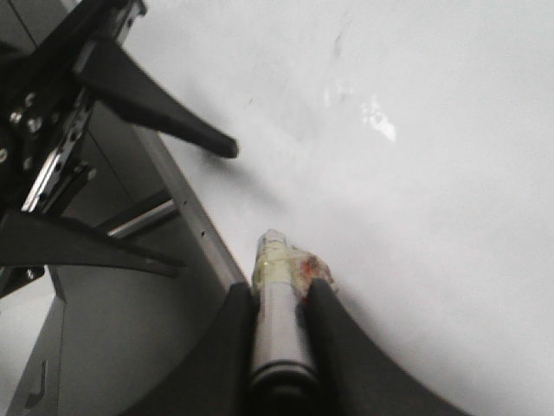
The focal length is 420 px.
Input: Would you say the spot at pixel x=428, y=74 is behind the spot at pixel x=9, y=263, depth-wise, from the camera's view? Write 1 for yes and 0 for no.
Output: 1
Input: Would you say the spot at pixel x=80, y=250 is behind the spot at pixel x=424, y=105, depth-wise, from the camera's view? Write 1 for yes and 0 for no.
Output: 0
Input: If I'm looking through this camera, how far away is the spot at pixel x=99, y=31?
Output: 19.4 centimeters
Input: Tell me the distance from the camera to the spot at pixel x=515, y=366.
Output: 17.6 centimeters
Input: Estimate the camera's range to the spot at pixel x=479, y=184.
Output: 19.0 centimeters
Input: Find the real distance, not the image one, between the spot at pixel x=479, y=184 and the spot at pixel x=428, y=74.
Output: 6.0 centimeters
Input: Length of the straight line joining the spot at pixel x=80, y=250 and the spot at pixel x=9, y=263?
Output: 2.4 centimeters
Input: How long would a straight line from the spot at pixel x=99, y=31 to the spot at pixel x=515, y=366 be?
Output: 23.0 centimeters
